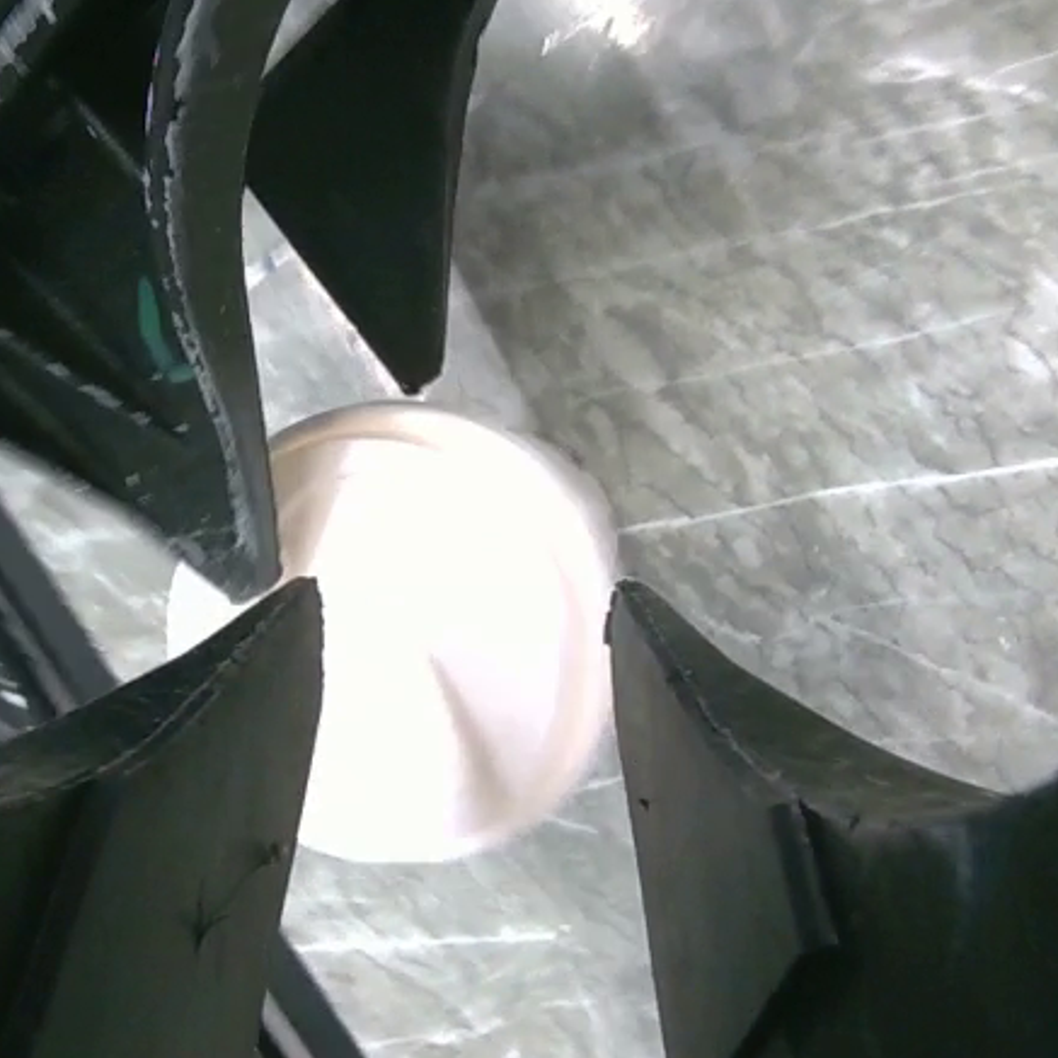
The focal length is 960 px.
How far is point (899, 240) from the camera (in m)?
0.256
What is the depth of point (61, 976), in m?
0.064
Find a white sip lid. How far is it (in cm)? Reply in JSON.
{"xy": [458, 548], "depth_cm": 16.7}
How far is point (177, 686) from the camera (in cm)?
9.9
